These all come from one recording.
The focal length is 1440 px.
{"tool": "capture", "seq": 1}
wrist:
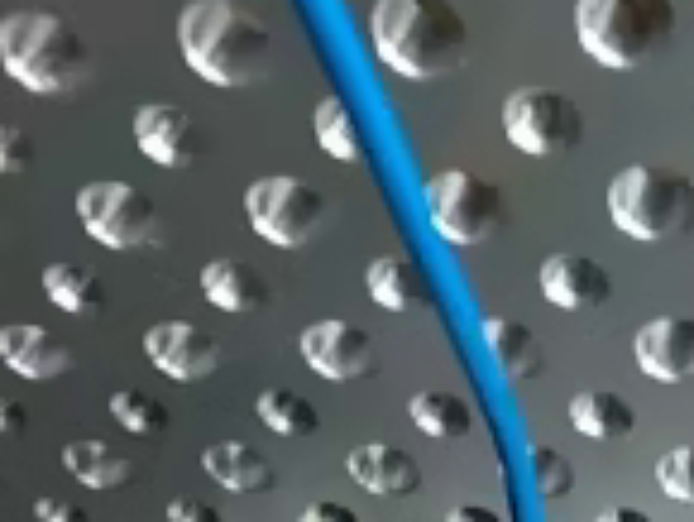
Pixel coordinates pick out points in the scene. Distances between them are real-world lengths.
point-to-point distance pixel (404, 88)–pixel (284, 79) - 1.2 centimetres
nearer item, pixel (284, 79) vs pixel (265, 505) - pixel (284, 79)
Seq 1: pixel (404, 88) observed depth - 14.7 centimetres
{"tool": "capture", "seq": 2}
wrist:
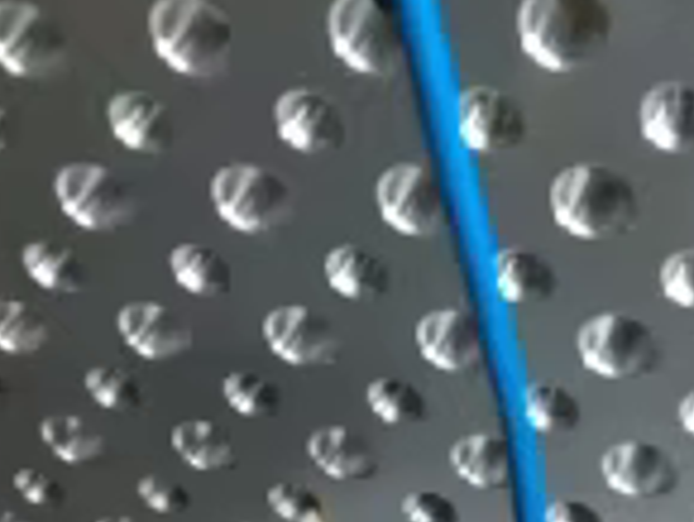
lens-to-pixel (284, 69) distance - 15.7 centimetres
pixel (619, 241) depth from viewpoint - 15.6 centimetres
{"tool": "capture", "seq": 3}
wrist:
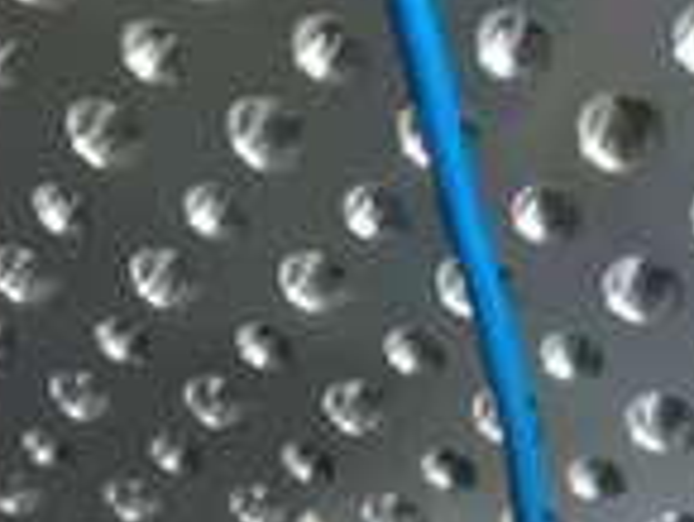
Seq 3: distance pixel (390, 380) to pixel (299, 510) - 3.2 centimetres
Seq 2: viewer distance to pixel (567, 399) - 17.5 centimetres
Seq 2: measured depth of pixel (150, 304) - 18.6 centimetres
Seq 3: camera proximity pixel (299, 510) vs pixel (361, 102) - pixel (361, 102)
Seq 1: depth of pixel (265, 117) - 15.4 centimetres
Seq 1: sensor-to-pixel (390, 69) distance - 14.6 centimetres
